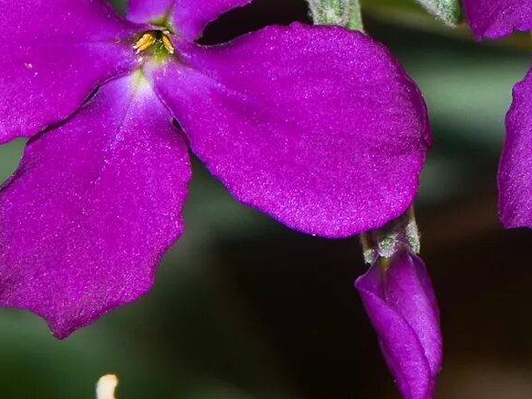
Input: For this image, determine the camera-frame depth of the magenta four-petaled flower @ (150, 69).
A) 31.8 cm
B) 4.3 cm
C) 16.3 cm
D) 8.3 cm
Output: C) 16.3 cm
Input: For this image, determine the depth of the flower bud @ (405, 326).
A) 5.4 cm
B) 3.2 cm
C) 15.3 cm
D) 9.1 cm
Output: C) 15.3 cm
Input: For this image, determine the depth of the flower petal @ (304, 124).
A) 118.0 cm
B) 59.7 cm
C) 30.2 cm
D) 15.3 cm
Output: D) 15.3 cm
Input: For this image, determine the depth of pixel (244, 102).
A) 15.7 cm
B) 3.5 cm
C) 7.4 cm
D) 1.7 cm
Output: A) 15.7 cm
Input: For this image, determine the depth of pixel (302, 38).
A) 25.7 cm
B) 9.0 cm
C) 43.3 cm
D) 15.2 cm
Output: D) 15.2 cm
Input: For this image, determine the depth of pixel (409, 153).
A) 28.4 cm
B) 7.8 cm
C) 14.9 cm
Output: C) 14.9 cm
